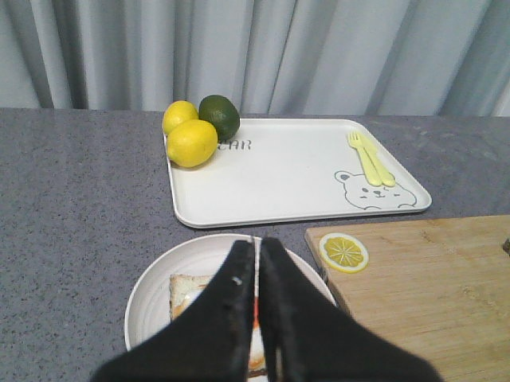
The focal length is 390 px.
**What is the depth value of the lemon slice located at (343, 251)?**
45.8 centimeters, roughly.

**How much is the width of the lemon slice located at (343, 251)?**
I'd estimate 5.8 centimeters.

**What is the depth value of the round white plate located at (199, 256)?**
Close to 42.9 centimeters.

